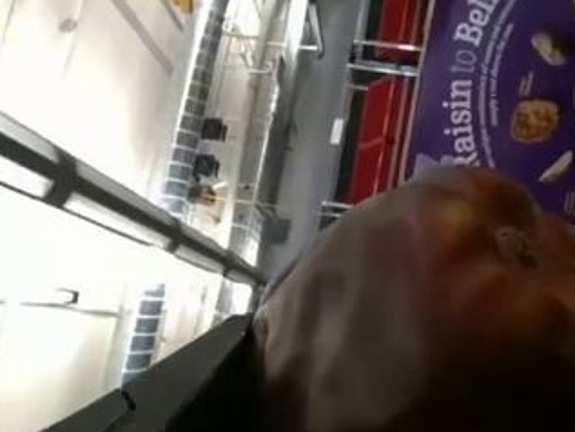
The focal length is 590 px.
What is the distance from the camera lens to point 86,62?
3.381m

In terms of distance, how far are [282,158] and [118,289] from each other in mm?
1738

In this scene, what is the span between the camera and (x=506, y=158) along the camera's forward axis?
0.395m

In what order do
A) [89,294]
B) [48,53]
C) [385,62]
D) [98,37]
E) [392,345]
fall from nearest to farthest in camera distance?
[392,345] → [48,53] → [98,37] → [89,294] → [385,62]

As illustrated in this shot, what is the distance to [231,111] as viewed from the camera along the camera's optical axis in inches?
189.48

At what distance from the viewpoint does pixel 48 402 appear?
3.700m

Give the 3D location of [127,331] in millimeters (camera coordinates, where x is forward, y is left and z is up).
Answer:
(3927, 1033, -759)

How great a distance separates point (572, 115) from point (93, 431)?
1.332 feet

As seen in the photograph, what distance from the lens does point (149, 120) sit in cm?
413.7

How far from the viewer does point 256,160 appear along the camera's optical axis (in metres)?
4.762

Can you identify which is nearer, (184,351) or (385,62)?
(184,351)

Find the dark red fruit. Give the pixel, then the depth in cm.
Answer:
(448, 342), 6.9 cm

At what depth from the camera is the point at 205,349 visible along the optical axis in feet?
0.289

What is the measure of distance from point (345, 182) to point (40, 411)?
102.87 inches

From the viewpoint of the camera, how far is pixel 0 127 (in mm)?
1684

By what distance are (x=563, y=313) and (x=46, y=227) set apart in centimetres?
368.1

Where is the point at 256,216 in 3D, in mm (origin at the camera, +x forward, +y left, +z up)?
(4922, 240, -13)

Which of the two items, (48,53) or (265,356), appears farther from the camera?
(48,53)
